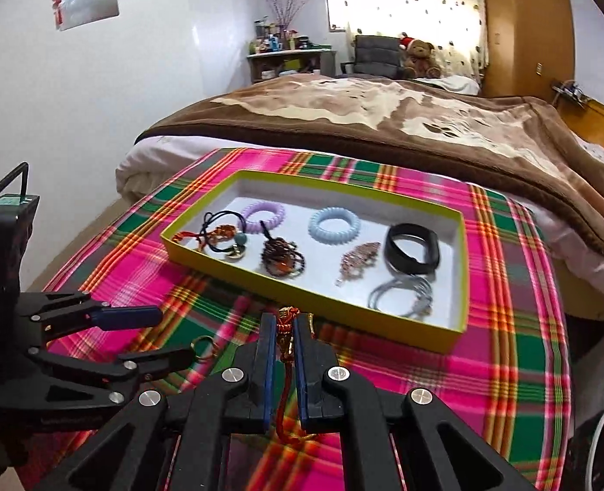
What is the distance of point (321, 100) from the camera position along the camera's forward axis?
0.941m

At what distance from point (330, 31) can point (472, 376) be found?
2.857 meters

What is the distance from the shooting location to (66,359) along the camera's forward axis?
0.299 feet

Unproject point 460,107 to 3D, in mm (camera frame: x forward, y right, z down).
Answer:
(1072, 828, -713)

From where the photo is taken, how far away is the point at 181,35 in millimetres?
1292

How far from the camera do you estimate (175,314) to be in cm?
21.0

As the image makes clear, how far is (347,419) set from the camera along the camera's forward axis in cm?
6.1

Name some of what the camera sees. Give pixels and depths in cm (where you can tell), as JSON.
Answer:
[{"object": "brown blanket", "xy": [393, 110], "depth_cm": 92.8}, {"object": "ring", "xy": [203, 347]}]

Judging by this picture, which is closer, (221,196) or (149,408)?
(149,408)

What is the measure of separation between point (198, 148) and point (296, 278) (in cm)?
53.5

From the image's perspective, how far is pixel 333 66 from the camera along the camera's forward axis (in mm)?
2126

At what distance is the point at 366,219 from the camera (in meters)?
0.291

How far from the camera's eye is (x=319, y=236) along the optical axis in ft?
0.882

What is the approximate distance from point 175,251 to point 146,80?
5.328 feet

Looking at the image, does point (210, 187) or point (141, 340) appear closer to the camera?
point (141, 340)

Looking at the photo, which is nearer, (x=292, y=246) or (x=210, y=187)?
(x=292, y=246)

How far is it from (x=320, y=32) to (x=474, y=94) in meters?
1.540

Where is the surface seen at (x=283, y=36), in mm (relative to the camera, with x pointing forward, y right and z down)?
(2058, -136, -2071)
